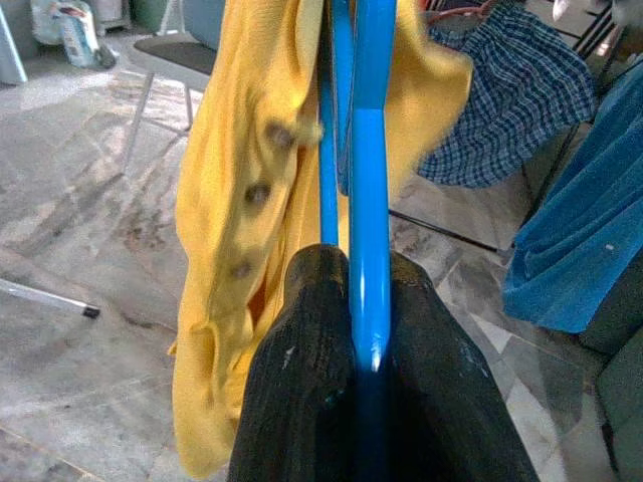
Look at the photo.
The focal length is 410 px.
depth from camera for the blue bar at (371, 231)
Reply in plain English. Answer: Its depth is about 0.071 m.
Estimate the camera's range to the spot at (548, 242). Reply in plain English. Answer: The depth is 1.021 m.
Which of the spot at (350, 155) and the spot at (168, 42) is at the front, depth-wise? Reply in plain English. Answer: The spot at (350, 155) is nearer the lens.
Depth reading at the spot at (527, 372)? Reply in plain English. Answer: Maybe 1.122 m.
